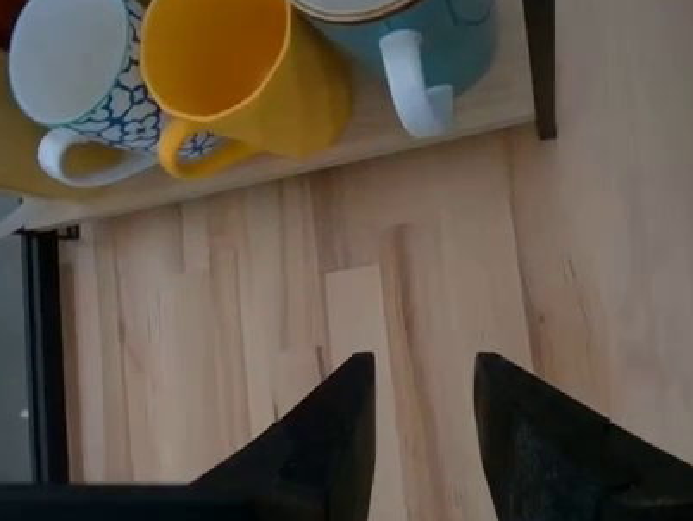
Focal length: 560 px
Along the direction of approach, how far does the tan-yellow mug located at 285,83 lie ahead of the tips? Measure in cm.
About 18.7 cm along the axis.
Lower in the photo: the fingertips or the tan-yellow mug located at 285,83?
The fingertips are lower in the photo.
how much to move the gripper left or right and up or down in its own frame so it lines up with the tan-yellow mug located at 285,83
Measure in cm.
Move 5.8 cm left and 5.6 cm up.
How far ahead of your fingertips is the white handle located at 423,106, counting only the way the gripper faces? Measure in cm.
15.5 cm more.
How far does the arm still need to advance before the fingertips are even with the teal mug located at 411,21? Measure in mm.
Approximately 151 mm.
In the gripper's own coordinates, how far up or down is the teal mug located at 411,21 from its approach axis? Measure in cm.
In the end effector's frame, the vertical correction needed to align with the teal mug located at 411,21 is 8.0 cm up.
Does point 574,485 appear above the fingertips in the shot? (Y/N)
N.
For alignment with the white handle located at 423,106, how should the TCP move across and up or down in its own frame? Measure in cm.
Move the gripper 0.6 cm right and 4.7 cm up.
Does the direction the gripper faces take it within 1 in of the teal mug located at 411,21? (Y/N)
N.
